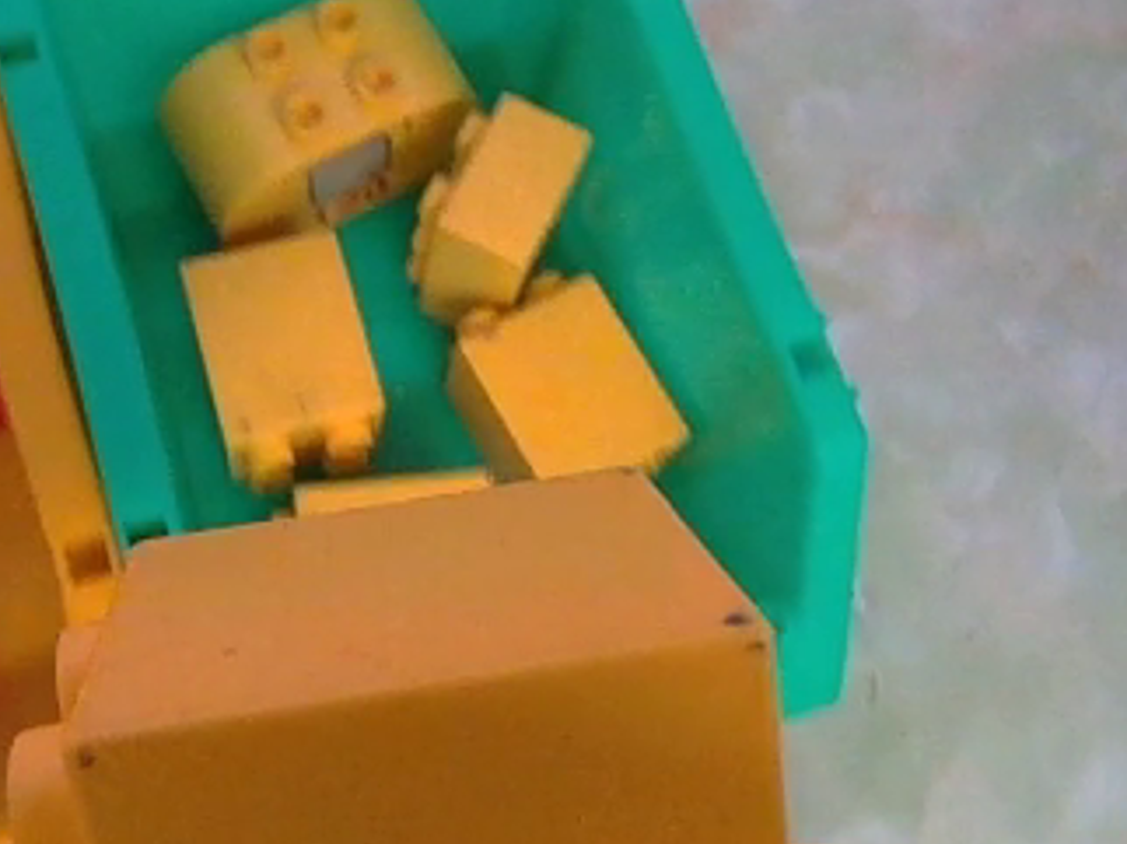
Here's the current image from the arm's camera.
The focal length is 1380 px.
Q: What's the camera depth reading for the yellow brick at (299, 400) (cm)? Round it. Digits only.
A: 27
Q: length the yellow brick at (299, 400) please
Use cm. Round it. Digits only.
A: 4
Q: I'm about to grab the yellow brick at (299, 400). How wide is it (cm)? Round it. Digits only.
A: 3
